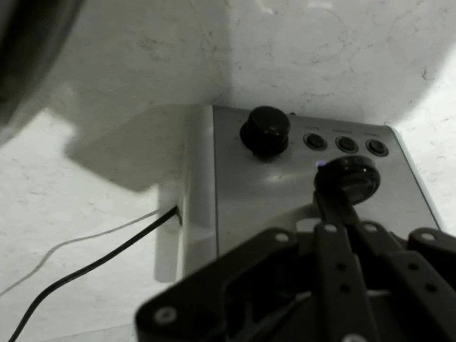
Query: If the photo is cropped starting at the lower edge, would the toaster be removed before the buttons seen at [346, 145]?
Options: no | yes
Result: yes
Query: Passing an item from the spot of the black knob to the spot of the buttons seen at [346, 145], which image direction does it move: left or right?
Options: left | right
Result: right
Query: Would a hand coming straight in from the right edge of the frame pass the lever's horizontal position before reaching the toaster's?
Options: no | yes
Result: yes
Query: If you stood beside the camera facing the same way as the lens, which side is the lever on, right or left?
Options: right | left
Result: right
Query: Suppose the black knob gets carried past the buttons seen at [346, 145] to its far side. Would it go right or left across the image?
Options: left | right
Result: right
